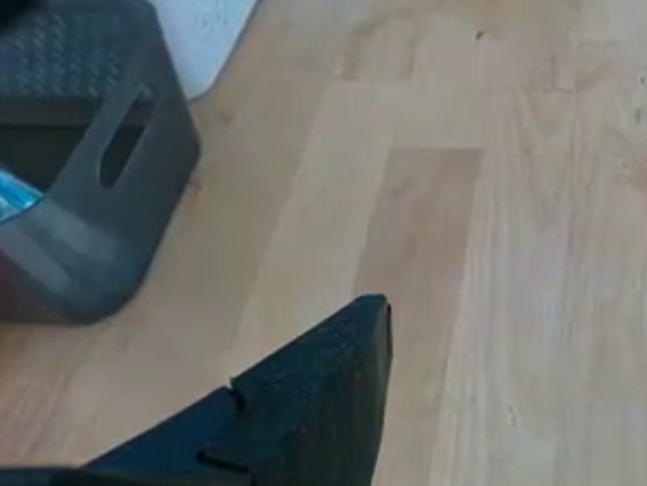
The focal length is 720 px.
(1) Distance of the grey bin @ column 56, row 197 from the lens? A rough figure will do. Write numbers in words.
Solution: twenty-nine centimetres
(2) what is distance between the grey bin @ column 56, row 197 and the point at column 542, row 427
A rough figure will do. Write numbers in words.
Solution: twenty centimetres
(3) In terms of distance from the camera, by what margin does the point at column 416, row 104 exceed the point at column 573, row 418? A rough figure will do. Write numbers in words.
Solution: twelve centimetres
(4) depth of the point at column 115, row 43
A rough figure will do. Write numbers in words.
Solution: thirty-eight centimetres
